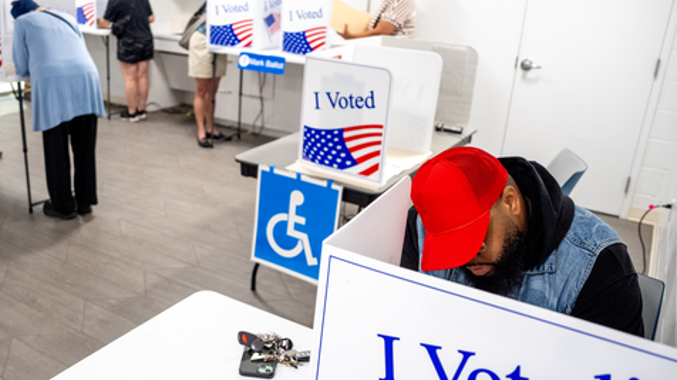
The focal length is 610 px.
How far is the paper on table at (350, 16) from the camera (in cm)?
479.7
